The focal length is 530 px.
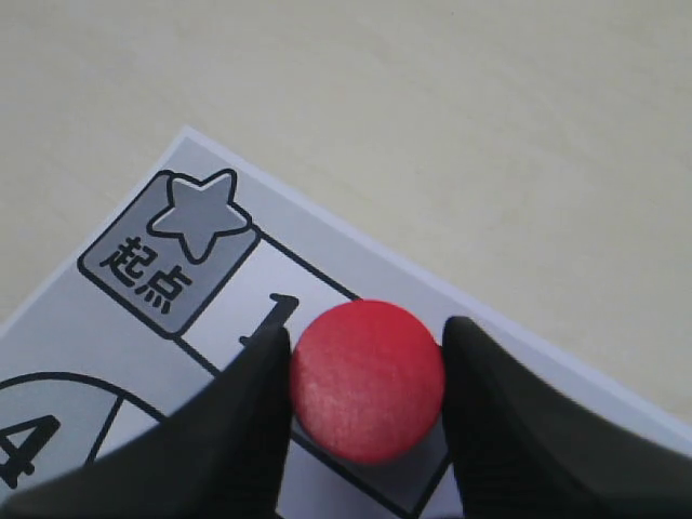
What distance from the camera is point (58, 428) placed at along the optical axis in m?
0.176

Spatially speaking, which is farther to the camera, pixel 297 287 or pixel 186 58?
pixel 186 58

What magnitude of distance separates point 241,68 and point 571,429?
199 mm

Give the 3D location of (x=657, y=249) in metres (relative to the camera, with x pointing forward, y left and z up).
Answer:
(0.172, -0.100, -0.004)

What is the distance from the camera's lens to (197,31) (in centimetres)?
24.0

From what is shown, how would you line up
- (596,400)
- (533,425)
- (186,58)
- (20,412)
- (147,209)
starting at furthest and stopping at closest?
(186,58), (147,209), (20,412), (596,400), (533,425)

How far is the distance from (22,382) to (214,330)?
68mm

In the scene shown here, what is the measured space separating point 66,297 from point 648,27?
241 mm

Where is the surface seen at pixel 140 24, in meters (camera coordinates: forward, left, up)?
(0.247, 0.094, 0.098)

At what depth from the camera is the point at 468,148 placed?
0.647ft

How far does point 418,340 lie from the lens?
0.386 feet

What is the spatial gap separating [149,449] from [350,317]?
0.060 metres

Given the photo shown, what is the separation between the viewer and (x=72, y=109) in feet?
0.759

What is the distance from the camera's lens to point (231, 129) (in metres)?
0.216

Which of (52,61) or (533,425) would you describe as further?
(52,61)

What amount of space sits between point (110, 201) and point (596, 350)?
0.180 meters

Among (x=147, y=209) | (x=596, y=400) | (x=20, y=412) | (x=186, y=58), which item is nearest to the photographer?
(x=596, y=400)

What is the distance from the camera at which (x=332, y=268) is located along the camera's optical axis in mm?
185

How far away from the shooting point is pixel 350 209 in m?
0.194

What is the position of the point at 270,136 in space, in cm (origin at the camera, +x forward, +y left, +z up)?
(21.2, 2.9, 4.0)

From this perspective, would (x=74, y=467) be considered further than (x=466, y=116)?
No

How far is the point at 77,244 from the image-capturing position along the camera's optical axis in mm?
203

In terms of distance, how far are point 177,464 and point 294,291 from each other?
121mm
